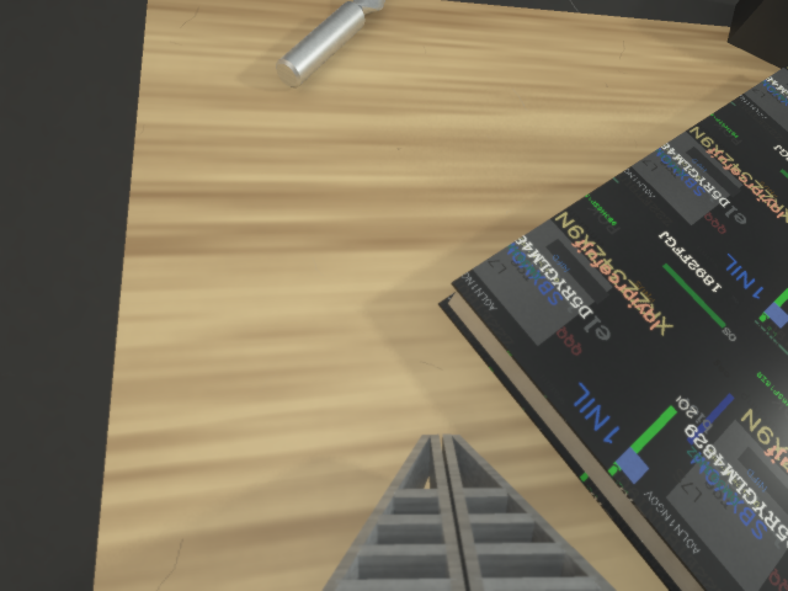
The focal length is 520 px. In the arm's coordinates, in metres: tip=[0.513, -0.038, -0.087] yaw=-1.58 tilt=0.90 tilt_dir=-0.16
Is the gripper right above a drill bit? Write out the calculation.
Drill bit: pixel (324, 41)
Spot straight below the gripper: (428, 461)
Gap right in the picture ~ -0.028 m
Gap up in the picture ~ 0.121 m
Picture right, in the arm's axes = (cos(yaw), sin(yaw)) = (cos(-1.58), sin(-1.58)) = (-0.009, -1.000)
Picture up, in the arm's axes = (-sin(yaw), cos(yaw)) = (1.000, -0.009)
Move = gap right * picture right + gap up * picture up = -0.028 * (-0.009, -1.000) + 0.121 * (1.000, -0.009) = (0.121, 0.027) m
New position = tip + move = (0.513, -0.038) + (0.121, 0.027) = (0.634, -0.011) m
Distance to move = sqrt(0.121**2 + 0.027**2) = 0.124 m
Lined up (within 0.02 m)? 0.124 >= 0.02, so no
